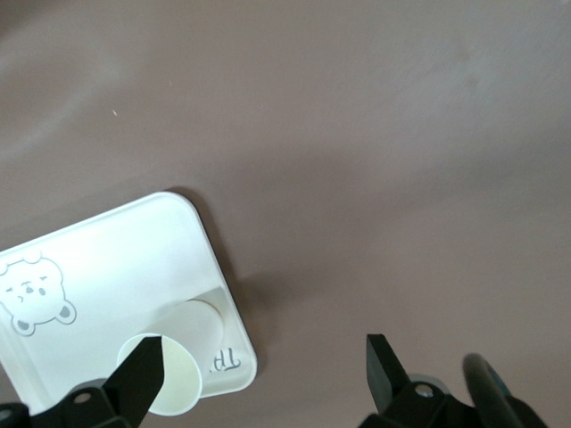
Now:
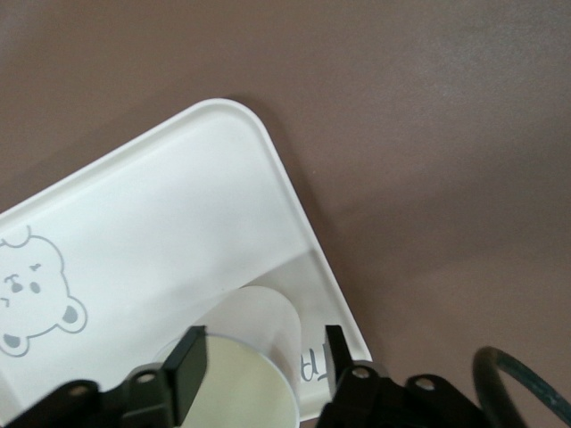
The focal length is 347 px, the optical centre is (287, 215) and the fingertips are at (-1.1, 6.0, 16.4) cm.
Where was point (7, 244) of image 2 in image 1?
[25, 261]
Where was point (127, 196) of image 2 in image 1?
[107, 240]
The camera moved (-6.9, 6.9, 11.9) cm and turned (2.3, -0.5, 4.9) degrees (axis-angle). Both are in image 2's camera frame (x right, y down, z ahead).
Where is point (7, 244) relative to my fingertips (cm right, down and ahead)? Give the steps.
Same point in image 1: (25, 261)
Lens distortion: small
With the camera's turn undone = (25, 261) rotated by (-2.3, 0.5, -4.9) degrees = (33, 297)
Shift in y = 297 - 244 = 53 px
Pixels from centre = 297 - 215 = 82 px
Depth = (focal length * move down - pixels from centre * move ahead) / shift = (347 * 6.9 - 82 * 11.9) / 53 = (2394.3 - 975.8) / 53 = 1418.5 / 53 = 26.8 cm
Right of the camera: about -22.0 cm
Down from the camera: about 2.3 cm
From the fingertips = (right, down, depth) - fingertips = (-22.0, 2.3, 26.8) - (-1.1, 6.0, 16.4) = (-20.9, -3.7, 10.4) cm
Would closing now pinch that exact spot? no
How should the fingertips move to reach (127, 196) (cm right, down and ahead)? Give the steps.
Same point in image 1: (107, 240)
Lens distortion: small
With the camera's turn undone = (107, 240) rotated by (-2.3, 0.5, -4.9) degrees = (113, 269)
Shift in y = 269 - 196 = 73 px
Pixels from centre = 269 - 215 = 54 px
Depth = (focal length * move down - pixels from centre * move ahead) / shift = (347 * 6.9 - 54 * 11.9) / 73 = (2394.3 - 642.6) / 73 = 1751.7 / 73 = 24.0 cm
Right of the camera = (x - centre x) * depth / focal length = (127 - 287) * 24.0 / 347 = -11.1 cm
Down from the camera = (y - centre y) * depth / focal length = (196 - 215) * 24.0 / 347 = -1.3 cm
From the fingertips = (right, down, depth) - fingertips = (-11.1, -1.3, 24.0) - (-1.1, 6.0, 16.4) = (-10.0, -7.3, 7.6) cm
Would closing now pinch that exact spot? no
